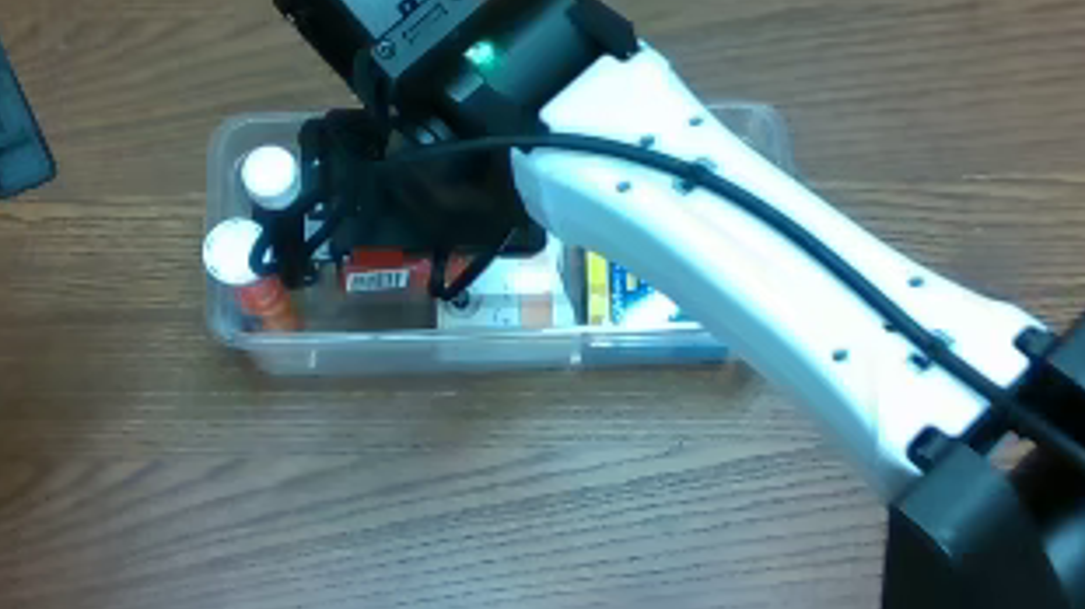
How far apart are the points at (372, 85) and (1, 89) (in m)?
0.14
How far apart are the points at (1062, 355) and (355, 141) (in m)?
0.36
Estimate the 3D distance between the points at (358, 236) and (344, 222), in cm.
0.9
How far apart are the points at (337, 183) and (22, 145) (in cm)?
16.0
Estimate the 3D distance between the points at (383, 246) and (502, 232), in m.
0.06
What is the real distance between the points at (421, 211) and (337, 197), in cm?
5.0
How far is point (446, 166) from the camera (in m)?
0.57
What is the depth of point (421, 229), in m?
0.72
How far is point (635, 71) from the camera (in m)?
0.55
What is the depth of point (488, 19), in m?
0.58
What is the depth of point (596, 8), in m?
0.57
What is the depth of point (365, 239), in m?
0.73
